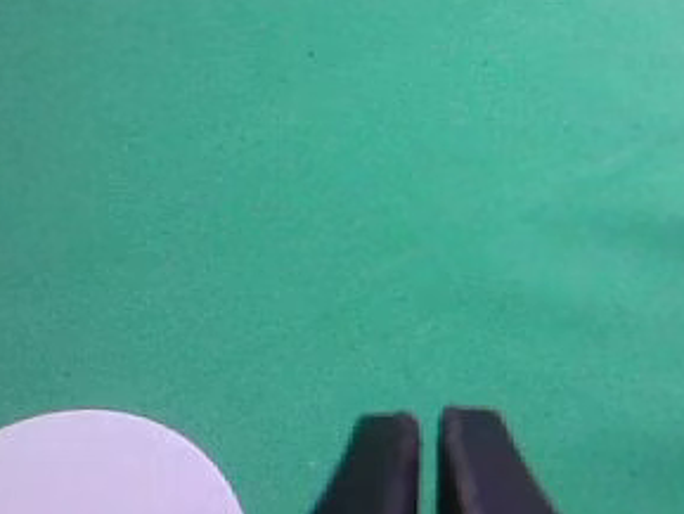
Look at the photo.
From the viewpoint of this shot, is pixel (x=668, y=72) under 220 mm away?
nope

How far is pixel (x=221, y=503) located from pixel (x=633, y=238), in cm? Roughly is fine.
15

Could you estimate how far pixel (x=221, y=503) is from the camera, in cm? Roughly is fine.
36

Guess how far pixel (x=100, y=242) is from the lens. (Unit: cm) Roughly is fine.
43

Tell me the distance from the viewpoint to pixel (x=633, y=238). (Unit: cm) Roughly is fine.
38

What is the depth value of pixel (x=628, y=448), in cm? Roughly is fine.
34

